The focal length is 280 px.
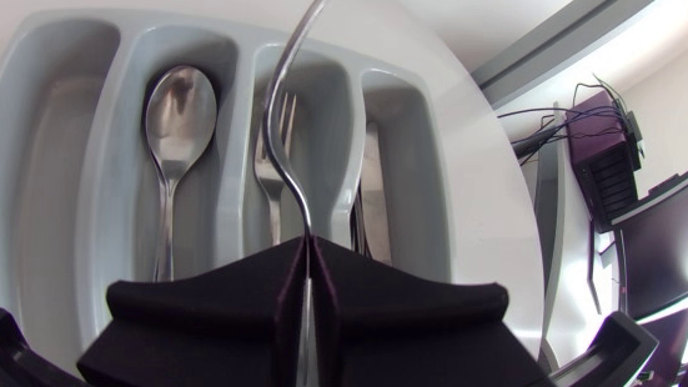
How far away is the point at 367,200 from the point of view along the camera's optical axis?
206mm

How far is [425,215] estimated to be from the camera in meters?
0.18

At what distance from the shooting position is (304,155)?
0.18 meters

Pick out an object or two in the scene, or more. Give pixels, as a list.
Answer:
- tray (61, 33)
- fork (290, 189)

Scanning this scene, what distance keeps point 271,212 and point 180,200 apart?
54 mm

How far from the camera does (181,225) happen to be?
138mm

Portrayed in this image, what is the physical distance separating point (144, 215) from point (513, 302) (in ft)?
1.27

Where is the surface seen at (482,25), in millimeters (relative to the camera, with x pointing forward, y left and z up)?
(532, -345, 385)

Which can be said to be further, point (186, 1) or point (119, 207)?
point (186, 1)

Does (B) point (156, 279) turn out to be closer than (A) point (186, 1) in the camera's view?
Yes

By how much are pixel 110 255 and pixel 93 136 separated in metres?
0.05

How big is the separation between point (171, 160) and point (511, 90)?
0.44 metres

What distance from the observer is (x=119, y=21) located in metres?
0.09

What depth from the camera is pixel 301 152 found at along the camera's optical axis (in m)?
0.18

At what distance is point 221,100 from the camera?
0.14 meters

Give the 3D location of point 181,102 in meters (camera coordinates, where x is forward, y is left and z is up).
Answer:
(0.134, 0.090, 0.050)

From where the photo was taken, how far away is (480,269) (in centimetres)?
26.9

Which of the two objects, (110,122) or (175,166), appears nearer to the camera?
(110,122)
